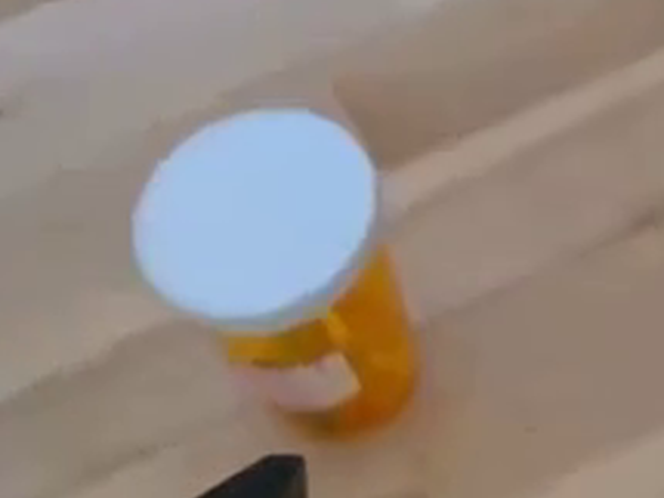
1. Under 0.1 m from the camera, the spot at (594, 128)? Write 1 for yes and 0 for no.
0
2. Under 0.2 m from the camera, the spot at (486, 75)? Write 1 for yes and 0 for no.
0
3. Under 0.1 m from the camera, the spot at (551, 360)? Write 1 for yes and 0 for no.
0
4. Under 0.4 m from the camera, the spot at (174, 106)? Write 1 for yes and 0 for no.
1
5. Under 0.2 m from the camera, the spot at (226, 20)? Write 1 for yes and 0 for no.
0
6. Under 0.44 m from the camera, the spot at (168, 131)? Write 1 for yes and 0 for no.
1
